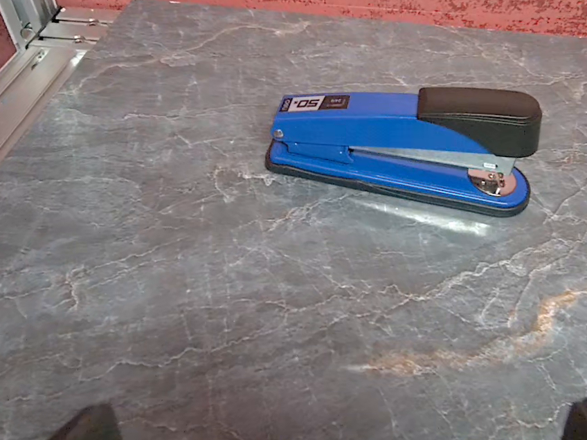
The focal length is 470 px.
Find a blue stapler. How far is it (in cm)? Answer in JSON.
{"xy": [436, 144], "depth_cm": 25.0}
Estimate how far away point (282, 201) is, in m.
0.266
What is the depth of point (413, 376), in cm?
20.2
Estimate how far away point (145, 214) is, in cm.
25.4
